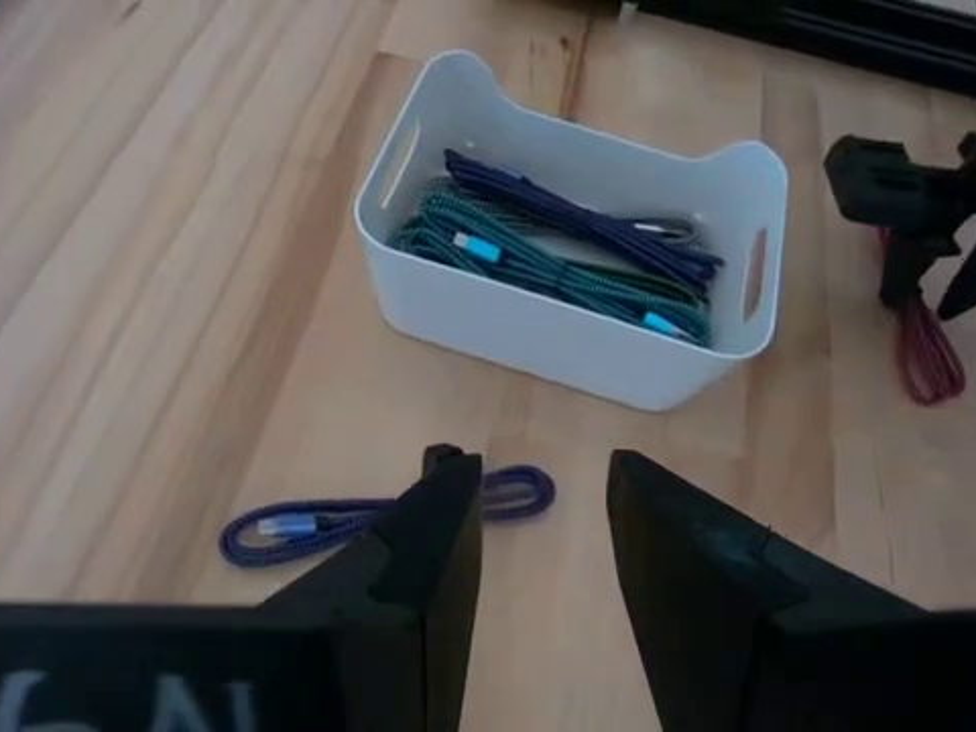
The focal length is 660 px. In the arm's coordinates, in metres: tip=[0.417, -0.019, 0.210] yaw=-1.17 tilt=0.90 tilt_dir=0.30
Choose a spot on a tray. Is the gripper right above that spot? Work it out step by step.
Tray: pixel (454, 306)
Where the gripper would land: (462, 660)
Gap right in the picture: about -0.011 m
Gap up in the picture: about 0.145 m
Picture right, in the arm's axes = (cos(yaw), sin(yaw)) = (cos(-1.17), sin(-1.17)) = (0.390, -0.921)
Picture up, in the arm's axes = (-sin(yaw), cos(yaw)) = (0.921, 0.390)
Move = gap right * picture right + gap up * picture up = -0.011 * (0.390, -0.921) + 0.145 * (0.921, 0.390) = (0.129, 0.067) m
New position = tip + move = (0.417, -0.019) + (0.129, 0.067) = (0.546, 0.048) m
Distance to move = sqrt(0.129^2 + 0.067^2) = 0.145 m
Lined up (within 0.02 m)? 0.145 >= 0.02, so no
